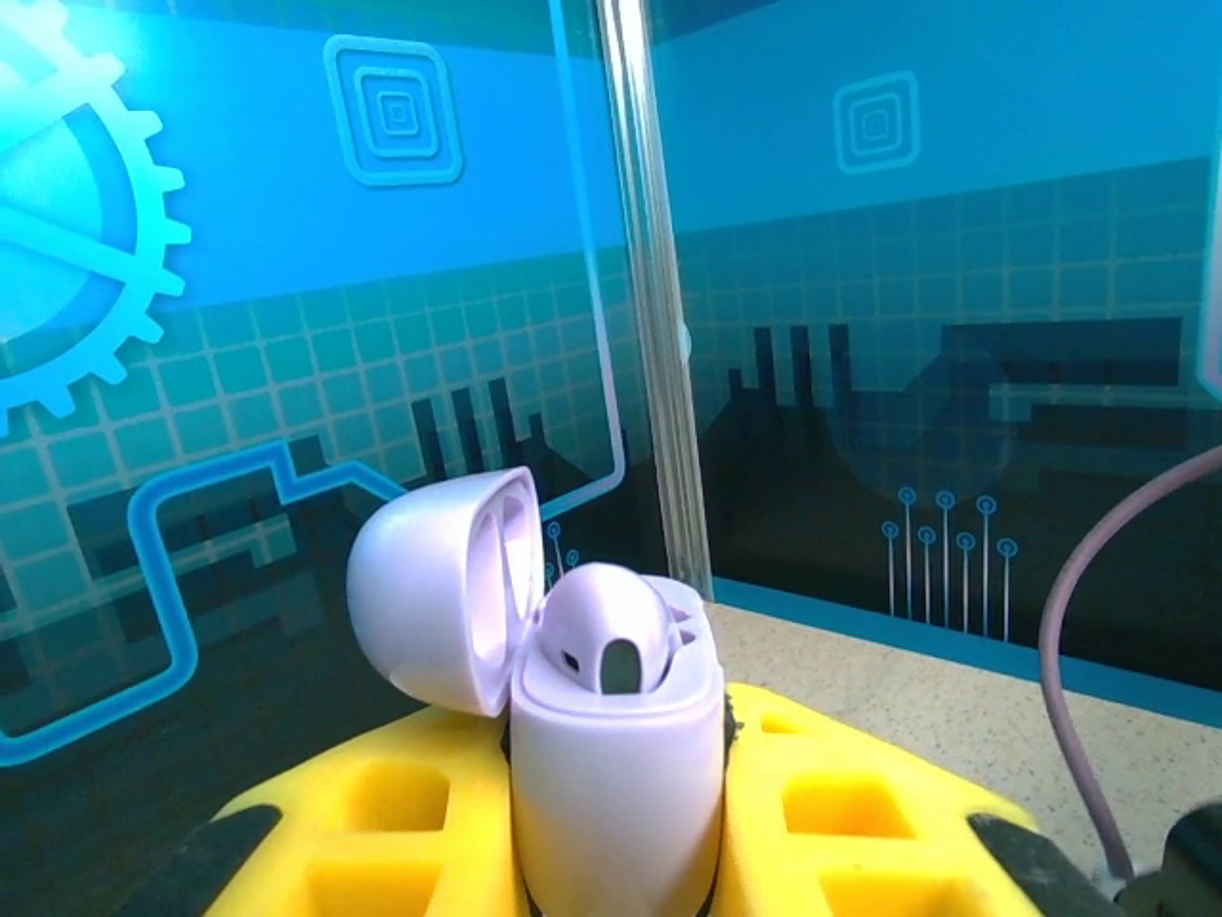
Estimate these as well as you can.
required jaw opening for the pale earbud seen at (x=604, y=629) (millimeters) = 12
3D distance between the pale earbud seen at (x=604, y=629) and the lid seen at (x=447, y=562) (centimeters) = 1.5
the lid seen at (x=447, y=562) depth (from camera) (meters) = 0.066
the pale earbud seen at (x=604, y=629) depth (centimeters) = 6.4
